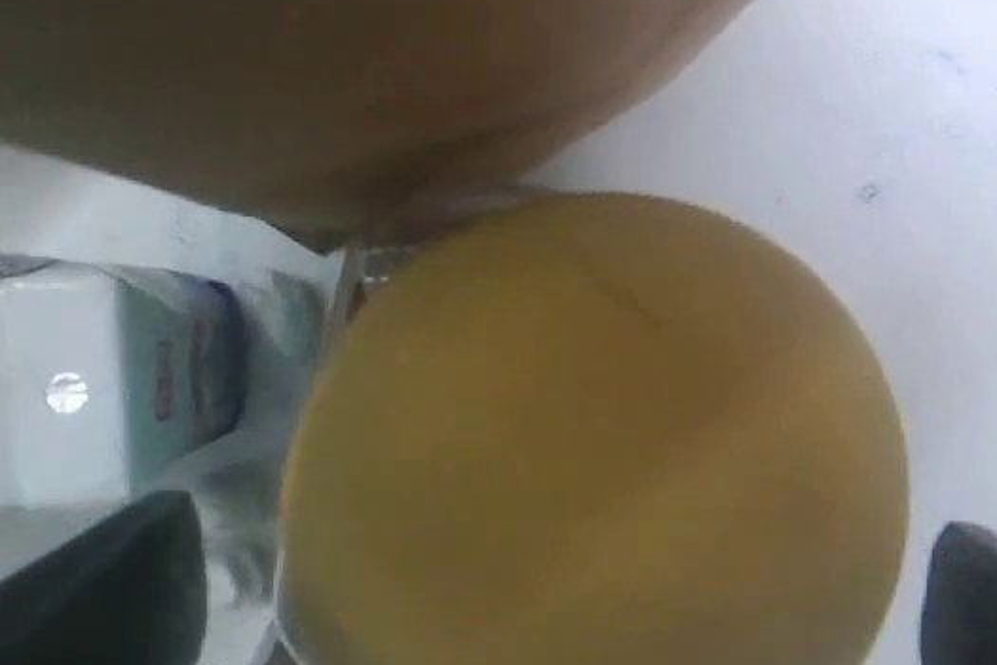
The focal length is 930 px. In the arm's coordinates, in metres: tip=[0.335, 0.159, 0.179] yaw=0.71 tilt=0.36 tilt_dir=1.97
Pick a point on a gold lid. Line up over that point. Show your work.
Gold lid: pixel (597, 407)
Going straight down, the gripper lands at: (561, 557)
Error right in the picture ~ 0.004 m
Error up in the picture ~ 0.020 m
Picture right, in the arm's axes = (cos(yaw), sin(yaw)) = (cos(0.71), sin(0.71)) = (0.758, 0.652)
Picture up, in the arm's axes = (-sin(yaw), cos(yaw)) = (-0.652, 0.758)
Move = error right * picture right + error up * picture up = 0.004 * (0.758, 0.652) + 0.020 * (-0.652, 0.758) = (-0.010, 0.018) m
Goal = tip + move = (0.335, 0.159) + (-0.010, 0.018) = (0.325, 0.177) m
Distance to move = sqrt((-0.010)**2 + 0.018**2) = 0.021 m
Lined up to begin with (within 0.02 m)? 0.021 >= 0.02, so no
